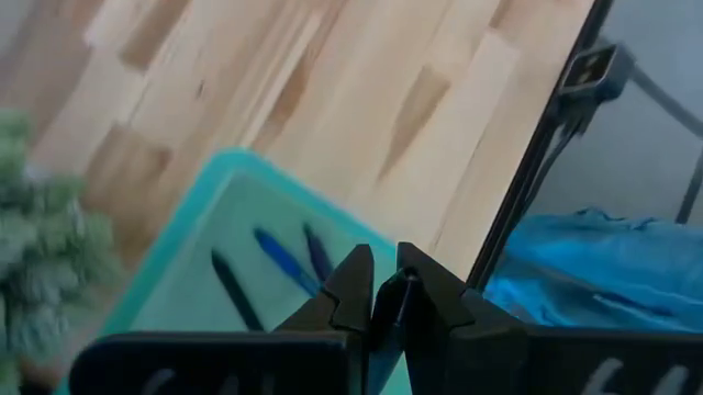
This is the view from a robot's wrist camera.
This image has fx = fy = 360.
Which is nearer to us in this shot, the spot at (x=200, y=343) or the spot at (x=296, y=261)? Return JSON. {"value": "spot at (x=200, y=343)"}
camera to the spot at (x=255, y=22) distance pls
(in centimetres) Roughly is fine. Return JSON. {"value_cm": 28}
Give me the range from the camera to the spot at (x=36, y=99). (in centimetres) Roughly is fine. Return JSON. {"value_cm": 24}
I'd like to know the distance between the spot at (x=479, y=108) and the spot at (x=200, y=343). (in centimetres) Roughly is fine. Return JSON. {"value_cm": 35}
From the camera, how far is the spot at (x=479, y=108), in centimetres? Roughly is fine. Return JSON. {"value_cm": 34}
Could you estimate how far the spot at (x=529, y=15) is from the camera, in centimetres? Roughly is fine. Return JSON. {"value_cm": 35}
